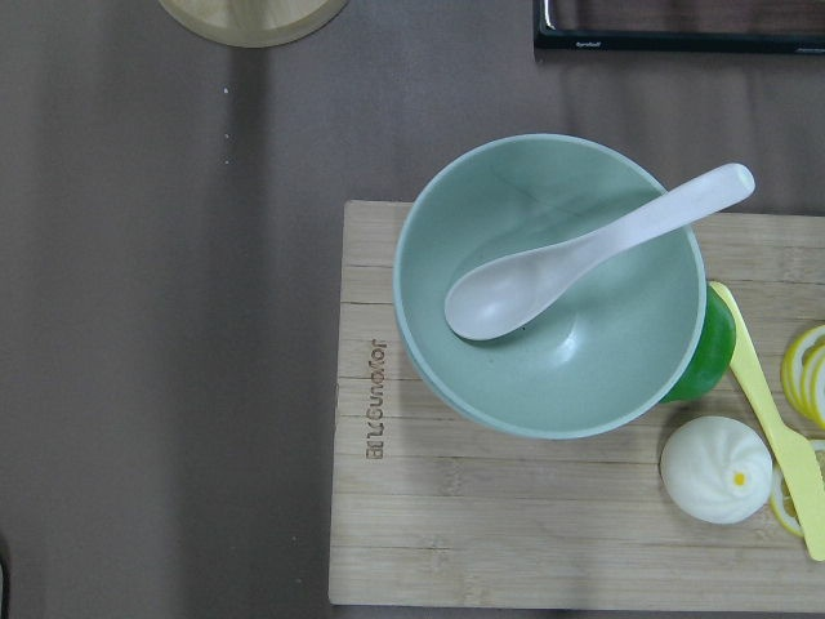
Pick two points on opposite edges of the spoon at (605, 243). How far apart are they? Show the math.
True size ~ 15.0 cm
Endpoints: (449, 321), (749, 172)
Apparent size = sqrt((749 - 449)**2 + (321 - 172)**2) = 335 px
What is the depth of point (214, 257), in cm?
37.1
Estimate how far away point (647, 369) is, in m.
0.271
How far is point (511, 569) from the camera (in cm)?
35.2
